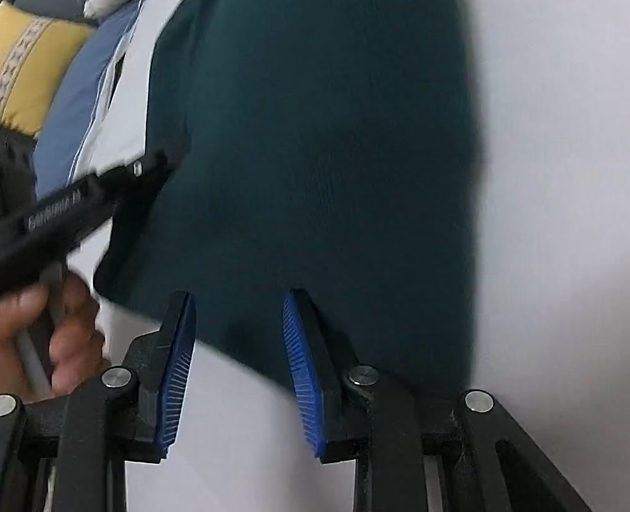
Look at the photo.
If you measured straight from the yellow cushion at (17, 66) to the point at (45, 69) with a ruler, what would you get? Measure in millimetres. Answer: 96 millimetres
If you measured straight from the point at (96, 76) to the point at (75, 86) with a ruler, what would you get? Measure in millimetres. Answer: 80 millimetres
If you measured straight from the point at (9, 258) to the point at (418, 497) with a ruler, what would you get? Measure in millimetres. Answer: 191 millimetres
If you measured straight from the point at (42, 304) to the point at (68, 410) with a ruler, what would you get? Measure in millimetres. Answer: 150 millimetres
Say which is nearer to the lens: the yellow cushion at (17, 66) or the point at (9, 258). Answer: the point at (9, 258)
What's the z-distance of the point at (75, 86) from the camera? Measure in millimetres. Answer: 722 millimetres
Give me the depth of the point at (42, 304). Measure in millimetres. Answer: 171 millimetres
